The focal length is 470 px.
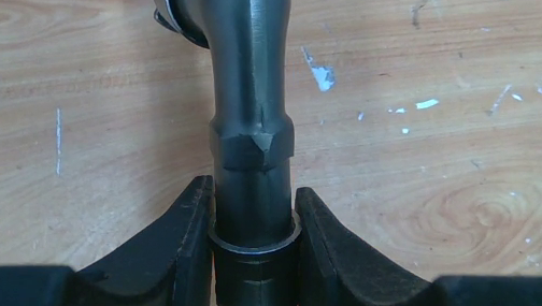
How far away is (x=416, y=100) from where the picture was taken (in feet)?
0.572

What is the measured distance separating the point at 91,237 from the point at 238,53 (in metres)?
0.093

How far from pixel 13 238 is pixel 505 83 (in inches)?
7.36

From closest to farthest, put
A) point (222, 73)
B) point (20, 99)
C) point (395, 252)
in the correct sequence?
point (222, 73) → point (20, 99) → point (395, 252)

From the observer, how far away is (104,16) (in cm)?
15.4

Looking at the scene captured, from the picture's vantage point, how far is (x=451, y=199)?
178mm

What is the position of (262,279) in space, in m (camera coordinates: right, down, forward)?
(-0.002, 0.032, 0.117)

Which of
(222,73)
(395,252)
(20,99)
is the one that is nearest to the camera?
(222,73)

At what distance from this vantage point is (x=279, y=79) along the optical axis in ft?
0.331

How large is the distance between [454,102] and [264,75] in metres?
0.106

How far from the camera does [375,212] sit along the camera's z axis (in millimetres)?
173

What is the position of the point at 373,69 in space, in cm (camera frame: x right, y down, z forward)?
(3.8, -3.1, 17.1)

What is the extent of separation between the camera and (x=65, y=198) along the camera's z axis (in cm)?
15.3

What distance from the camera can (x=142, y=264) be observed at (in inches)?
3.25

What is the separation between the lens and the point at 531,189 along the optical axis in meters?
0.184

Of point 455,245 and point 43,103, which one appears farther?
point 455,245

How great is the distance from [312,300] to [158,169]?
0.280 ft

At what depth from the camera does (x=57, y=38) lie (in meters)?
0.151

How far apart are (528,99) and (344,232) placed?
0.397 ft

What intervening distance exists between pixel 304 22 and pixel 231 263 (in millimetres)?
92

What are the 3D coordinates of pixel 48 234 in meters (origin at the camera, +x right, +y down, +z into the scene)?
(-0.074, 0.027, 0.152)

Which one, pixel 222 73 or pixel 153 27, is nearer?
pixel 222 73

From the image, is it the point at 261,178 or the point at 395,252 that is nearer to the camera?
the point at 261,178
